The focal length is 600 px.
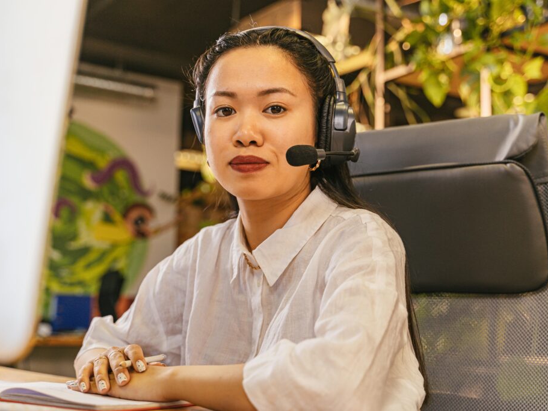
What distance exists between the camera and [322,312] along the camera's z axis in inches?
28.4

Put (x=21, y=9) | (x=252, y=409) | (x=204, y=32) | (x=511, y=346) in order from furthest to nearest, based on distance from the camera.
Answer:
(x=204, y=32)
(x=21, y=9)
(x=511, y=346)
(x=252, y=409)

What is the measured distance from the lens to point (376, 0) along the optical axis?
114 inches

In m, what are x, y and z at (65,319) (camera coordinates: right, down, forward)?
(-1.79, 0.98, 5.13)

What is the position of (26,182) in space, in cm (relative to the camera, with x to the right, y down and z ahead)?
(-50, -5, 119)

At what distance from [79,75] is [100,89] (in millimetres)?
224

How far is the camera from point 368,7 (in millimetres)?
2057

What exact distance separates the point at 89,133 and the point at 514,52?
166 inches

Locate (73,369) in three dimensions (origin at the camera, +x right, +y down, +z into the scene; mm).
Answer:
(-1505, 1230, 4470)

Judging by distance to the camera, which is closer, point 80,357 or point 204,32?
point 80,357

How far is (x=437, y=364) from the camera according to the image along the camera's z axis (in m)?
0.99

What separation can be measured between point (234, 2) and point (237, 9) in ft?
0.46

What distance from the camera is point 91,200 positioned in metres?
5.41

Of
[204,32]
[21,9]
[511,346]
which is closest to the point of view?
[511,346]

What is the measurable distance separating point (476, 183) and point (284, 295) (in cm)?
36

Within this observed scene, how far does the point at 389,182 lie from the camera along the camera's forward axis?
3.52ft

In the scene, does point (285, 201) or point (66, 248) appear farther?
point (66, 248)

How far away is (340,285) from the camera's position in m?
0.75

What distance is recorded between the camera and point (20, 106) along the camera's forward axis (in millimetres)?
1229

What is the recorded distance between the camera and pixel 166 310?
1097mm

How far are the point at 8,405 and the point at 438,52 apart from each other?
6.26 feet

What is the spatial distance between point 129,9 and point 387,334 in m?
4.47

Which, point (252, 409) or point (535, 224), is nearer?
point (252, 409)
